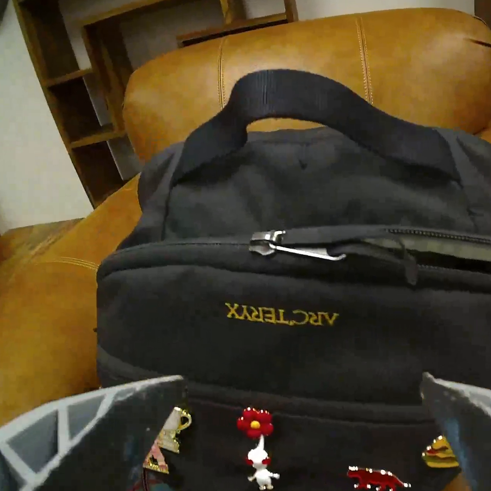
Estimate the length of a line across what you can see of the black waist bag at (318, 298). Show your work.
True size ≈ 25.4 cm
Edge pixels: (165, 477), (462, 132)
Size in pixels = √((462 − 165)² + (477 − 132)²) = 455 px
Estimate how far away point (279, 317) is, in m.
0.16
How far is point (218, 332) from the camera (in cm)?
17.0
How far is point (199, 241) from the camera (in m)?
0.17
